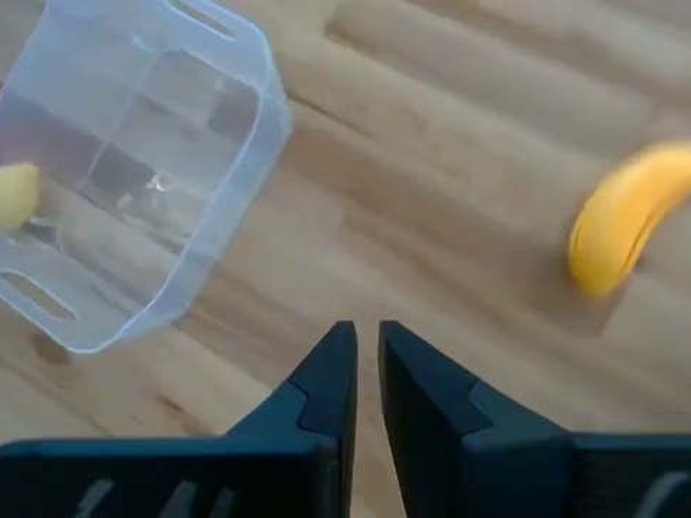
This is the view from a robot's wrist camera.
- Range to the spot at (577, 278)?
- 27.7cm
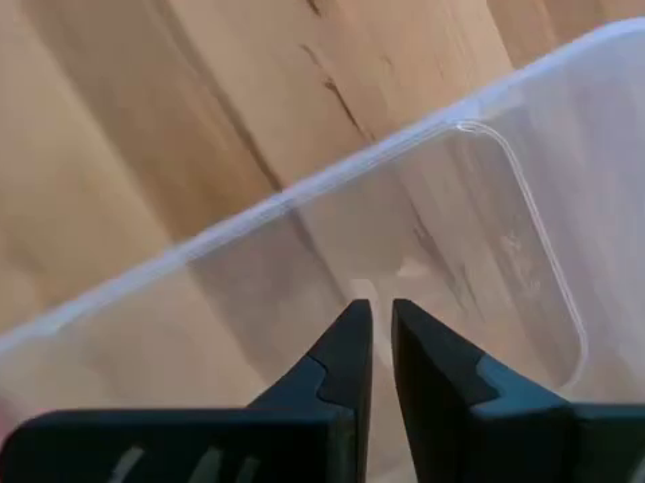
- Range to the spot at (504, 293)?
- 16.6cm
